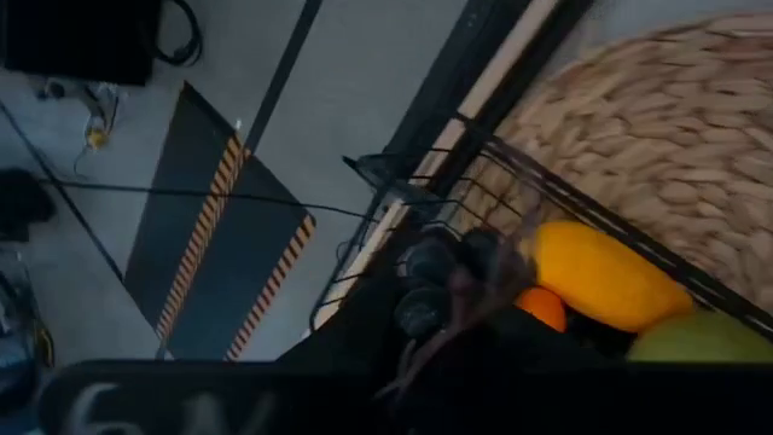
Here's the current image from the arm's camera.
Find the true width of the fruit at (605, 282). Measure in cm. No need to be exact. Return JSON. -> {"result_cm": 5}
